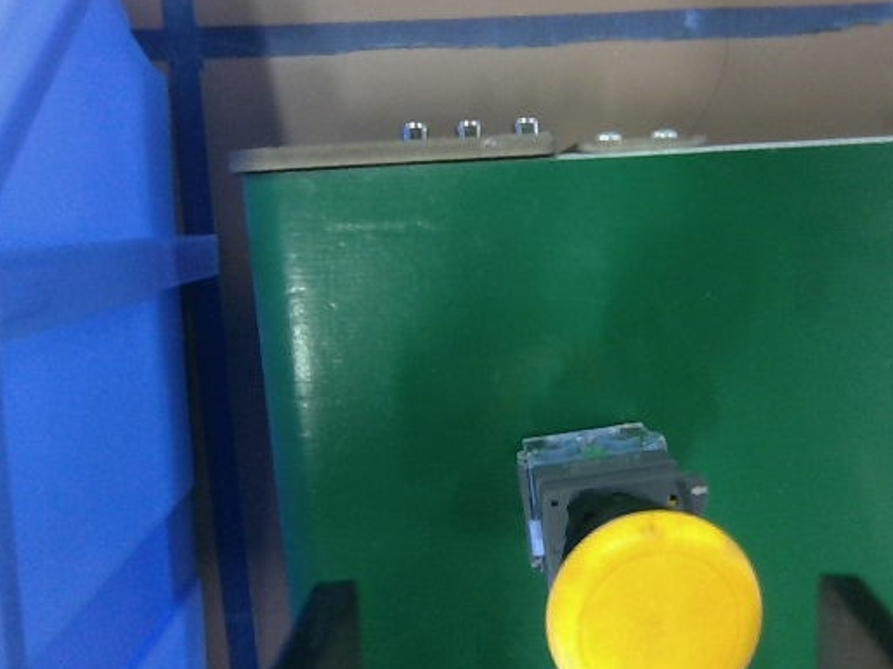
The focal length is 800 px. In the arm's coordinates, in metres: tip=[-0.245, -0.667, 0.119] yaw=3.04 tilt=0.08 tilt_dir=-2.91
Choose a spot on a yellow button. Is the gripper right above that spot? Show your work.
Yellow button: pixel (656, 598)
Spot straight below the gripper: (582, 605)
Error right in the image ≈ 0.011 m
Error up in the image ≈ 0.007 m
Image right, in the arm's axes = (cos(yaw), sin(yaw)) = (cos(3.04), sin(3.04)) = (-0.995, 0.101)
Image up, in the arm's axes = (-sin(yaw), cos(yaw)) = (-0.101, -0.995)
Move = error right × image right + error up × image up = 0.011 × (-0.995, 0.101) + 0.007 × (-0.101, -0.995) = (-0.012, -0.006) m
New position = tip + move = (-0.245, -0.667) + (-0.012, -0.006) = (-0.257, -0.673) m
Distance to move = √((-0.012)² + (-0.006)²) = 0.013 m
Lined up (within 0.02 m)? 0.013 < 0.02, so yes
